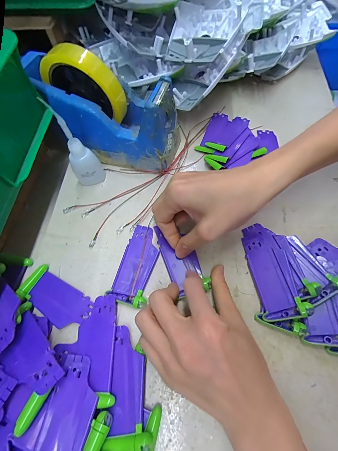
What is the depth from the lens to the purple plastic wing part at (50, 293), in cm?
23.5
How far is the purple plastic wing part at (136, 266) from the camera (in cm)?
25.0
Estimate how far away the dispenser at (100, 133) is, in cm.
27.7
